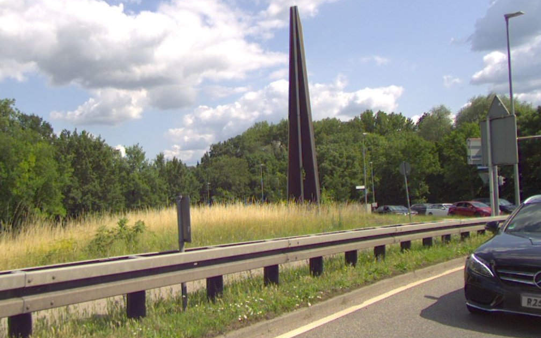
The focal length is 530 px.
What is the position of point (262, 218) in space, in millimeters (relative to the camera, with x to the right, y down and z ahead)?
(-351, 1701, 19446)

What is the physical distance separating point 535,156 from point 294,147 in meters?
47.2

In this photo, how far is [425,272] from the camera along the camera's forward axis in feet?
33.5

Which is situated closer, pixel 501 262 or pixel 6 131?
pixel 501 262

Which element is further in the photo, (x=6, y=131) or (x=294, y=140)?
(x=6, y=131)

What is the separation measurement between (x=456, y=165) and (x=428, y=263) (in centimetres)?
6217

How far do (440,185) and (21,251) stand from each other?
76375mm

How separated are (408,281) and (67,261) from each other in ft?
23.0

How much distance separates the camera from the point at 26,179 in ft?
180

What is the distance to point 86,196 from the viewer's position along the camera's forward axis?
6632 centimetres

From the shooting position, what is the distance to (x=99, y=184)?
68316mm

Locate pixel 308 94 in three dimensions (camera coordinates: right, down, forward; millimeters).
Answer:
(2018, -4039, 31313)

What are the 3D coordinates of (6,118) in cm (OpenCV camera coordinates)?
(-3900, -728, 7394)

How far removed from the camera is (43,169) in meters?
57.6

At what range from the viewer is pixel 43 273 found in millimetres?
9891

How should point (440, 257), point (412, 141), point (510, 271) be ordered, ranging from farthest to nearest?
point (412, 141) → point (440, 257) → point (510, 271)

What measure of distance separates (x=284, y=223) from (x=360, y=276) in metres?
11.4

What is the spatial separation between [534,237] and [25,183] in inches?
2372

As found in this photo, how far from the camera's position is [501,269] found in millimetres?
6578

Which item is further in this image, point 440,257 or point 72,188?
point 72,188

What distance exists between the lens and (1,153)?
54.4 m

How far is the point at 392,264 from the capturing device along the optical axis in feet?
32.4

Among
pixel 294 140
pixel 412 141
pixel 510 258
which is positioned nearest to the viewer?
pixel 510 258
